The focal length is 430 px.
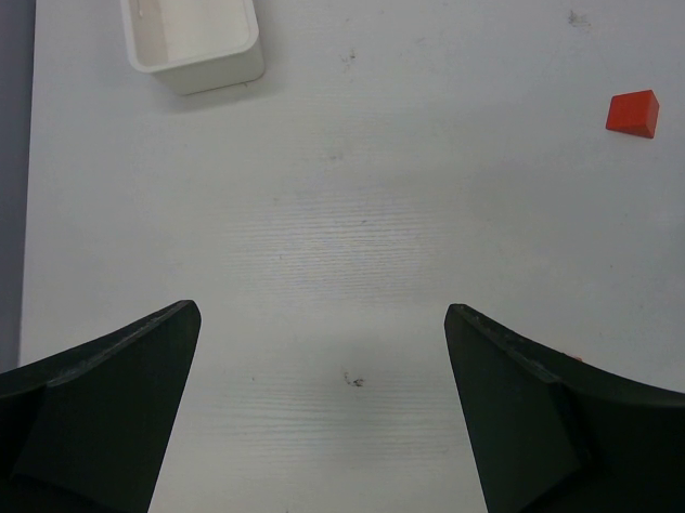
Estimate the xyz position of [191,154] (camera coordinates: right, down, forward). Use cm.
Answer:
(-13.0, -8.8, 36.3)

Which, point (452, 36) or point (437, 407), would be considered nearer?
point (437, 407)

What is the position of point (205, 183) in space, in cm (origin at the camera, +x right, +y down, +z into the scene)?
(-11.7, -6.2, 36.0)

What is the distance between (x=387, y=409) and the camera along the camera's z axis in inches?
13.07

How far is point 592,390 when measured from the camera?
2.85 inches

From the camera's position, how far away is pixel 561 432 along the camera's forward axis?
7.5cm

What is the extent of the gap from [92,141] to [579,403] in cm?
41.6

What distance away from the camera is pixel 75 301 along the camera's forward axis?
35.4cm

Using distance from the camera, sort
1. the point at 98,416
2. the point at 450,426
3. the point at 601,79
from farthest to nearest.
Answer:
the point at 601,79 > the point at 450,426 > the point at 98,416

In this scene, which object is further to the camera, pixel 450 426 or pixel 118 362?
pixel 450 426

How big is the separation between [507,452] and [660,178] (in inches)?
13.64

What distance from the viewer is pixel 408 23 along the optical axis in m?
0.37

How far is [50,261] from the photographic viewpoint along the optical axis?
35.9 centimetres

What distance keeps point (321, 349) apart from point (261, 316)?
0.06 meters

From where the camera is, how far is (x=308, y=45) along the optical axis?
0.37 meters

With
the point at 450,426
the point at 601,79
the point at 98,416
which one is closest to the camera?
the point at 98,416

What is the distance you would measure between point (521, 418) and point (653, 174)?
1.134ft

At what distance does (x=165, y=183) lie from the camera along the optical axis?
362 mm

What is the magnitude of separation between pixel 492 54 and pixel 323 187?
18.4 centimetres

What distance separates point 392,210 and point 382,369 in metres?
0.13

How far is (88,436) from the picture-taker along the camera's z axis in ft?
0.27

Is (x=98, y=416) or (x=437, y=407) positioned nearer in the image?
(x=98, y=416)

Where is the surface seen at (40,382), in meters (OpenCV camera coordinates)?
(-0.054, 0.023, 0.074)
